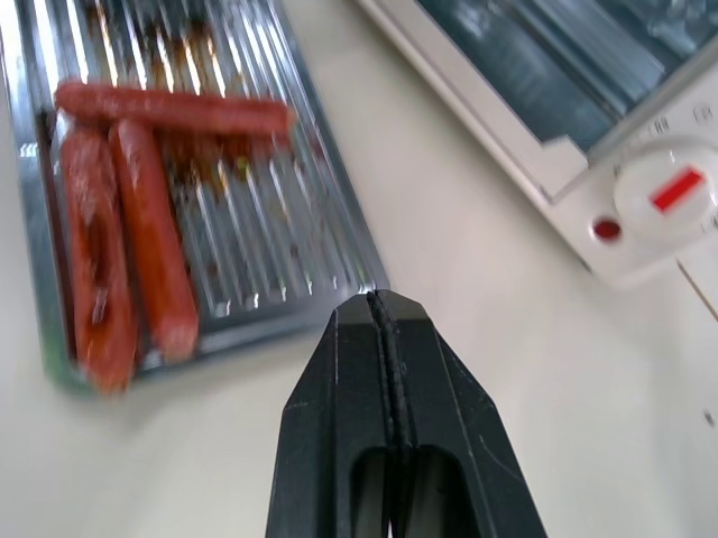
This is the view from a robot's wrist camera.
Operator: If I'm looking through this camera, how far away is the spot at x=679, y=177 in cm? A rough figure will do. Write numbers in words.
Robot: Eighteen centimetres
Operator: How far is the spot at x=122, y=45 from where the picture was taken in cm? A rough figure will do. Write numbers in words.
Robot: Twenty-one centimetres
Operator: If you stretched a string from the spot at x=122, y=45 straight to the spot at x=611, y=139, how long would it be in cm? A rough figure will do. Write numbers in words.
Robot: Twenty-four centimetres
